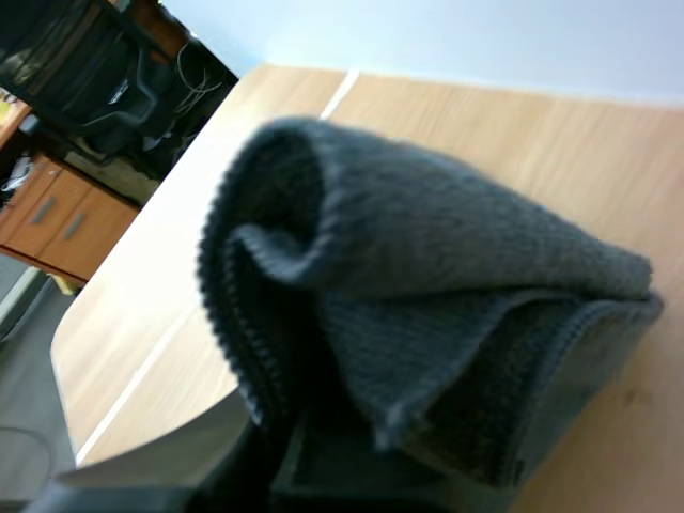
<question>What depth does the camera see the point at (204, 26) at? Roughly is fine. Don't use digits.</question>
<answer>Fifty-five centimetres.</answer>
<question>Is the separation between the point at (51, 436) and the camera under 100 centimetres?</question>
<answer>No.</answer>
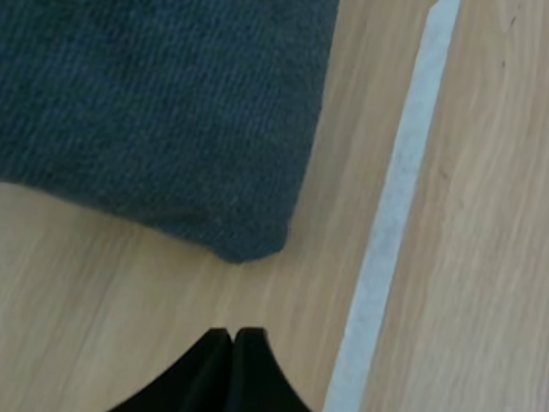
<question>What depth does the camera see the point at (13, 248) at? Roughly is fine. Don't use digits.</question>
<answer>Eighteen centimetres.</answer>
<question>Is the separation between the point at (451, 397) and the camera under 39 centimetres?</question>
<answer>Yes.</answer>
